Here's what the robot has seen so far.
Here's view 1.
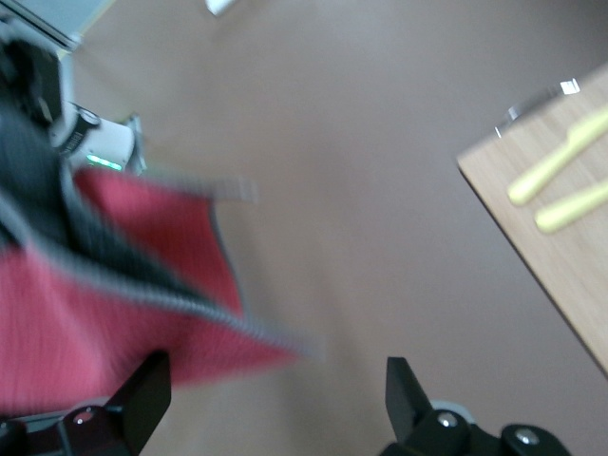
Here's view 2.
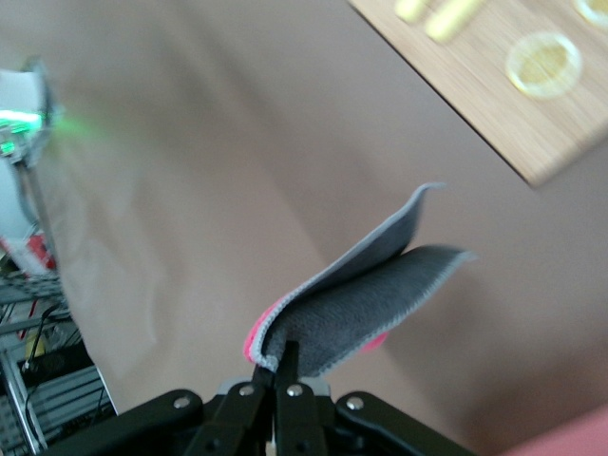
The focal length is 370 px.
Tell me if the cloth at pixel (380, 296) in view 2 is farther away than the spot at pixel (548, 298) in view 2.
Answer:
Nope
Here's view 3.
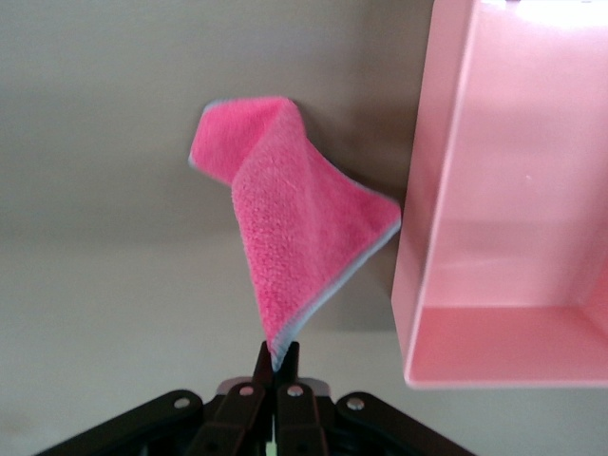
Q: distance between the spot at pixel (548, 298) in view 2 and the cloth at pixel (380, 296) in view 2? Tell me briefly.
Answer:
Around 0.299 m.
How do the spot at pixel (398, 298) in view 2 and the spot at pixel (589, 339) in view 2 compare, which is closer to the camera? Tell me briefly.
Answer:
The spot at pixel (398, 298) in view 2 sits closer.
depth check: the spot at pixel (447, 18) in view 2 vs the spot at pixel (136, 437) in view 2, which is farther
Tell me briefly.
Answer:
Probably the spot at pixel (447, 18) in view 2.
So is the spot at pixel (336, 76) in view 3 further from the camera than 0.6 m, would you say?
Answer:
Nope
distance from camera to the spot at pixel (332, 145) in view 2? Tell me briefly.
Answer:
Depth: 0.498 m.
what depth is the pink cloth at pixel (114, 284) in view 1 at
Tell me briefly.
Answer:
About 0.132 m.
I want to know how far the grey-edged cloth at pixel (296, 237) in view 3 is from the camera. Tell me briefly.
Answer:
Roughly 0.160 m.
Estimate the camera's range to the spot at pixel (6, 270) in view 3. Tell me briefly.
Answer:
The depth is 0.377 m.
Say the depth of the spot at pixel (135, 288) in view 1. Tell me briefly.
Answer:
It's 0.135 m away.
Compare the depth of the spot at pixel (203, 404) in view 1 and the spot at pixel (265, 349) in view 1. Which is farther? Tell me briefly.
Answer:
The spot at pixel (203, 404) in view 1 is further.
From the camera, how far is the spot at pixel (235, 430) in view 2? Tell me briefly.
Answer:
The camera is 0.093 m from the spot at pixel (235, 430) in view 2.
